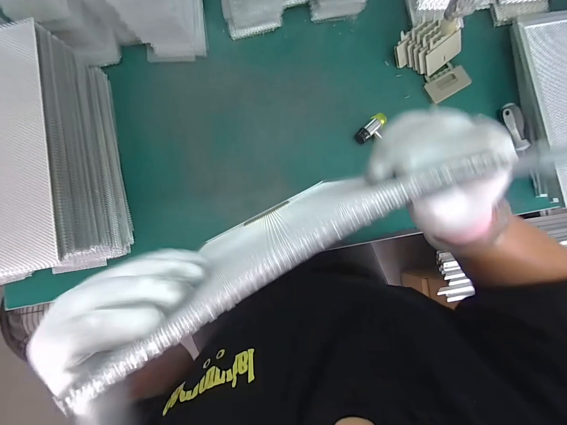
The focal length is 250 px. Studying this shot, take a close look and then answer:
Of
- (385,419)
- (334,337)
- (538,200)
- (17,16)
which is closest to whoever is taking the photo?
(385,419)

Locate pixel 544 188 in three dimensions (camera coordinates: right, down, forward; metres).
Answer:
(0.469, -0.042, 0.452)

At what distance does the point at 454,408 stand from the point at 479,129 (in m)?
0.200

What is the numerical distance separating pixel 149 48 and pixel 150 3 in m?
0.103

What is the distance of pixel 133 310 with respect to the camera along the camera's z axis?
0.447ft

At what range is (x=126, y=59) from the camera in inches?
18.91

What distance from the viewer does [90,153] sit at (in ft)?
1.336

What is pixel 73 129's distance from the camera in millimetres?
386

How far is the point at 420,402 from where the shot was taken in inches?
7.71

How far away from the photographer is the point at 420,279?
101.7cm

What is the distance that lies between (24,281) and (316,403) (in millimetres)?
519

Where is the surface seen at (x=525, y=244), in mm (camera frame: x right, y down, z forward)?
(252, 33, 262)

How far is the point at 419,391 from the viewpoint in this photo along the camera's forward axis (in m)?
0.201

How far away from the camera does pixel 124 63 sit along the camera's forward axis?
0.477 meters

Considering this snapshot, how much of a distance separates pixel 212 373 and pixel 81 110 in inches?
17.59

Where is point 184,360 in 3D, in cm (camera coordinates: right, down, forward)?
(-14.0, 20.9, 35.4)

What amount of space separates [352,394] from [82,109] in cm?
54.4

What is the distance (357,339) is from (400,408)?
61mm

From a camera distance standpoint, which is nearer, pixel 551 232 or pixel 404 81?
pixel 404 81

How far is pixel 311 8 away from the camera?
0.477 m

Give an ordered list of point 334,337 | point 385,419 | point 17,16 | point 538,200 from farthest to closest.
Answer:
point 538,200 → point 17,16 → point 334,337 → point 385,419

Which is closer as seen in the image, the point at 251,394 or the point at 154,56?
the point at 251,394
